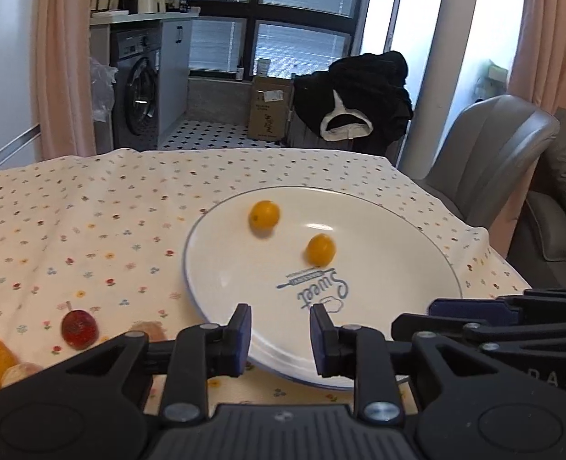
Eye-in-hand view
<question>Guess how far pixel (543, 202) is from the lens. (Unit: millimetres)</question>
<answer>I'd estimate 1049 millimetres.</answer>
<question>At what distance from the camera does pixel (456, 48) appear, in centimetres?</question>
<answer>It's about 98.6 centimetres away.</answer>
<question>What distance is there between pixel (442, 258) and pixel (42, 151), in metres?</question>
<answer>The distance is about 1.188 metres.</answer>
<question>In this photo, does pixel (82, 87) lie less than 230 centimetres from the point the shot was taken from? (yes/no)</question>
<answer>Yes</answer>
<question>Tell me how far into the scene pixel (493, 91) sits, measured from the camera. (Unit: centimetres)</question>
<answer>The depth is 106.6 centimetres.</answer>
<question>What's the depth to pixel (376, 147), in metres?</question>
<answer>Roughly 1.152 metres from the viewpoint.</answer>
